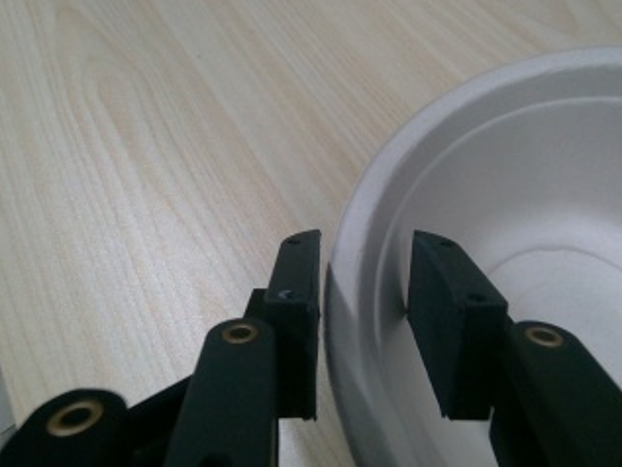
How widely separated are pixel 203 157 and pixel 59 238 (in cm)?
5.8

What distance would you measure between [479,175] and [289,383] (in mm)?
70

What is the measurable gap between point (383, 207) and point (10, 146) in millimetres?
158

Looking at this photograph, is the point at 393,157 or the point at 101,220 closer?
the point at 393,157

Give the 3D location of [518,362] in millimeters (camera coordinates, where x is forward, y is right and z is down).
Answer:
(61, 30, 19)

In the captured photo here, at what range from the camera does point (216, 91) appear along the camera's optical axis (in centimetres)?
17.0

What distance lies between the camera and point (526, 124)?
4.13 inches

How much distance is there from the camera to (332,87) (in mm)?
165

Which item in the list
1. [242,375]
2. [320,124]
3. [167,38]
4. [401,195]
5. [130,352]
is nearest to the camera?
[242,375]

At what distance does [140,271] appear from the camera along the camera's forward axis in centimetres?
14.5

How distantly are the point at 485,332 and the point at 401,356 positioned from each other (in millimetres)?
29

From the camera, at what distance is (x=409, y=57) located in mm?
167

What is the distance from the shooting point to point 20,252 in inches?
5.99

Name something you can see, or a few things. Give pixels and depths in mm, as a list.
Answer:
- bowl (595, 242): 132 mm

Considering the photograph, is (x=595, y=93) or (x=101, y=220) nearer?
(x=595, y=93)

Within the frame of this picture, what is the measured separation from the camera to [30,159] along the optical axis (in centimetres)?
16.7

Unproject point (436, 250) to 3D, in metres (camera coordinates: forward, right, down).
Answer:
(0.086, 0.026, 0.003)

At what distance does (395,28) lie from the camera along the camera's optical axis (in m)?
0.173
